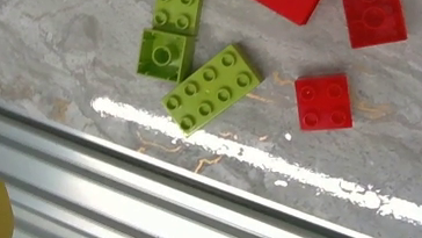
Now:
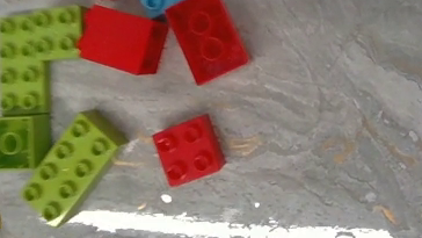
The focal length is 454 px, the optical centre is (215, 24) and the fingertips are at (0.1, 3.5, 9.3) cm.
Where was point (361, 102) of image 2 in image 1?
out of view
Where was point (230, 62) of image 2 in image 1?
[388, 34]
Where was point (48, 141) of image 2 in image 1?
[191, 60]
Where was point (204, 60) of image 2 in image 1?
[364, 27]
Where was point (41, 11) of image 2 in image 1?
out of view
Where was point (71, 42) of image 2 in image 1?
out of view
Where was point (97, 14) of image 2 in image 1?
out of view
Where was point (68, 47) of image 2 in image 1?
out of view
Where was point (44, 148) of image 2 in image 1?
[189, 66]
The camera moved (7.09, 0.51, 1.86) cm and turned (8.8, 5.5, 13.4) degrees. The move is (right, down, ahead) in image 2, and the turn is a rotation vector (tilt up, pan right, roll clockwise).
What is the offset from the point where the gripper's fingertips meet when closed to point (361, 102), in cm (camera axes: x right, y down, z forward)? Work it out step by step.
Match in image 1: out of view, so can't triangulate
Depth by eye ~ 25.5 cm
Right of the camera = (x - centre x) * depth / focal length = (361 - 215) * 25.5 / 454 = 8.2 cm
Down from the camera = (y - centre y) * depth / focal length = (102 - 24) * 25.5 / 454 = 4.4 cm
From the fingertips = (right, down, depth) - fingertips = (8.2, 4.4, 25.5) - (0.1, 3.5, 9.3) = (8.1, 0.9, 16.2) cm
Between the fingers? no
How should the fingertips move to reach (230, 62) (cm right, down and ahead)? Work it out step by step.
Match in image 1: (388, 34)
Lens distortion: small
With the camera's turn undone = (388, 34) rotated by (-8.8, -5.5, -13.4) degrees = (347, 68)
Shift in x = 347 - 230 = 117 px
Pixels from centre = 347 - 215 = 132 px
Depth = (focal length * move right - pixels from centre * move ahead) / shift = (454 * 7.09 - 132 * 1.86) / 117 = (3218.86 - 245.52) / 117 = 2973.34 / 117 = 25.4 cm
Right of the camera = (x - centre x) * depth / focal length = (230 - 215) * 25.4 / 454 = 0.8 cm
Down from the camera = (y - centre y) * depth / focal length = (62 - 24) * 25.4 / 454 = 2.1 cm
From the fingertips = (right, down, depth) - fingertips = (0.8, 2.1, 25.4) - (0.1, 3.5, 9.3) = (0.7, -1.4, 16.1) cm
Between the fingers? no
